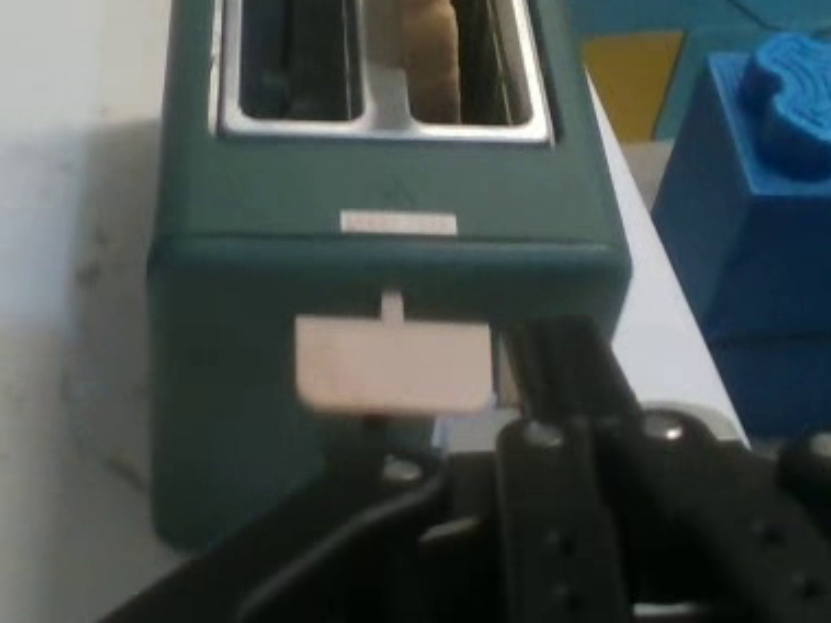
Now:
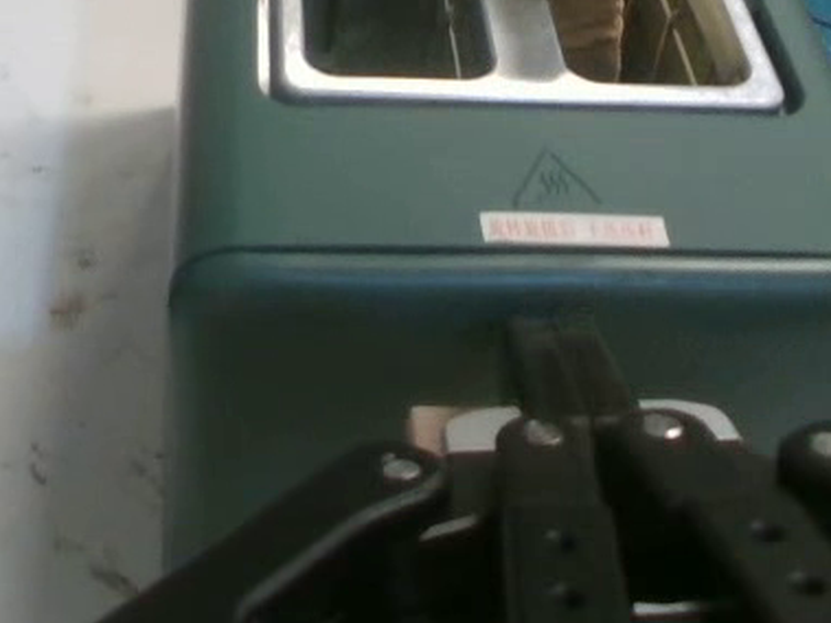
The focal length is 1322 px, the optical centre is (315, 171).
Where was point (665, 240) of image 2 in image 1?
[455, 230]
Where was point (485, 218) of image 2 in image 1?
[344, 215]
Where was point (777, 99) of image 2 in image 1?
[547, 135]
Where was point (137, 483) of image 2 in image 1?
[138, 400]
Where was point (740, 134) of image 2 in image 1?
[518, 160]
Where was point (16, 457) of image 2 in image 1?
[51, 380]
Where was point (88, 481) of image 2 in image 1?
[103, 398]
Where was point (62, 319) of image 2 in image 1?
[85, 282]
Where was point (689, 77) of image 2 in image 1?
[507, 116]
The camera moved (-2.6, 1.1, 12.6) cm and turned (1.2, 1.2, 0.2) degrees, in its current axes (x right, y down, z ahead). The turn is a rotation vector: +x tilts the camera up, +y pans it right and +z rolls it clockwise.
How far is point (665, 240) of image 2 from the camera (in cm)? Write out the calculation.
In image 1: (455, 230)
Lens distortion: small
Without the rotation = (455, 230) rotated by (-1.2, -1.2, -0.2) degrees = (427, 257)
Disparity in x = 427 - 665 = -238 px
Pixels from centre = 427 - 315 = 112 px
Depth = (focal length * move right - pixels from centre * move ahead) / disparity = (1322 * (-2.6) - 112 * 12.6) / (-238) = (-3437.2 - 1411.2) / (-238) = -4848.4 / (-238) = 20.4 cm
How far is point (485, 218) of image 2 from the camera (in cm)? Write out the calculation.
In image 1: (344, 215)
Lens distortion: small
Without the rotation = (344, 215) rotated by (-1.2, -1.2, -0.2) degrees = (317, 243)
Disparity in x = 317 - 485 = -168 px
Pixels from centre = 317 - 315 = 2 px
Depth = (focal length * move right - pixels from centre * move ahead) / disparity = (1322 * (-2.6) - 2 * 12.6) / (-168) = (-3437.2 - 25.2) / (-168) = -3462.4 / (-168) = 20.6 cm
